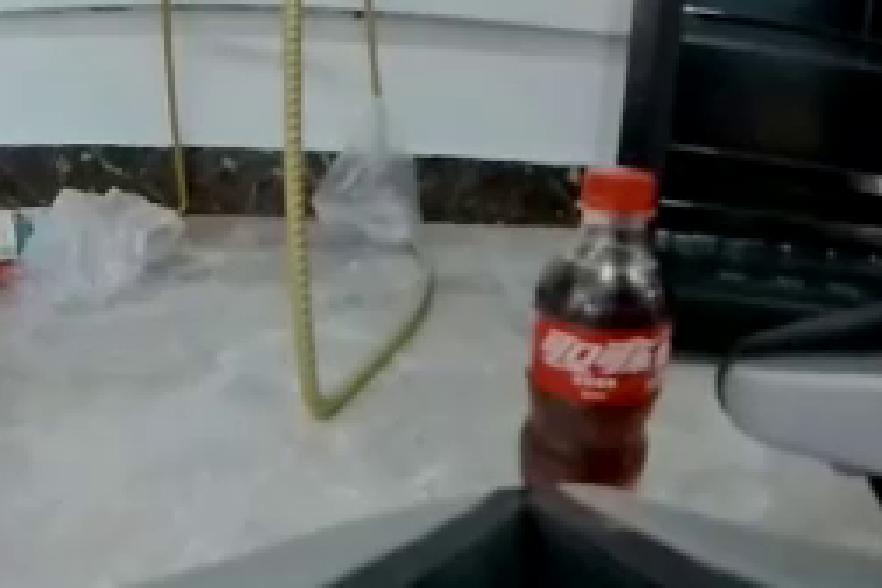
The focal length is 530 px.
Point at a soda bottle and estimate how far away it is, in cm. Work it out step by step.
Location: (603, 316)
Edges: (533, 322), (665, 334)
Span in the image = √((665 - 533)² + (334 - 322)²) = 133 px
Actual span ≈ 5.3 cm
Distance = focal length · actual span / span in the image = 530 · 5.3 / 133 = 21.1 cm
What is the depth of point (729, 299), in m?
0.36
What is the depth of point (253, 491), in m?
0.22
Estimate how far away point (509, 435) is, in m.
0.29
